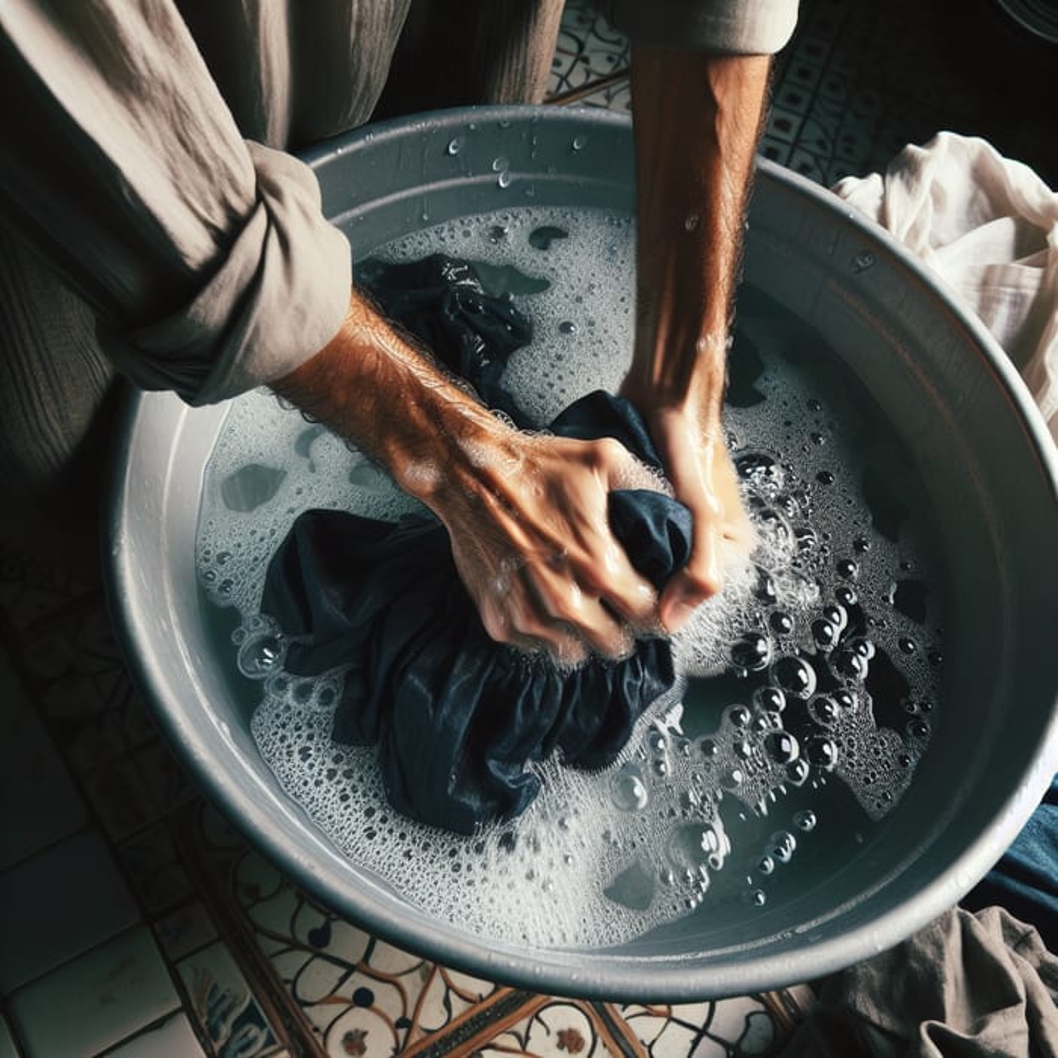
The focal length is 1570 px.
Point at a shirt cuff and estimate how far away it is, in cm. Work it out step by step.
Pixel: (251, 298)
Edge pixels: (173, 389), (321, 213)
Size in the image = sqrt((321 - 173)**2 + (389 - 213)**2) = 230 px
Physical size ~ 12.5 cm
Distance from the camera = focal length * physical size / size in the image = 1570 * 12.5 / 230 = 85.3 cm
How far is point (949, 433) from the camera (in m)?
1.164
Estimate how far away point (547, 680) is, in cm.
103.3
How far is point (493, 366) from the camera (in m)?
1.187
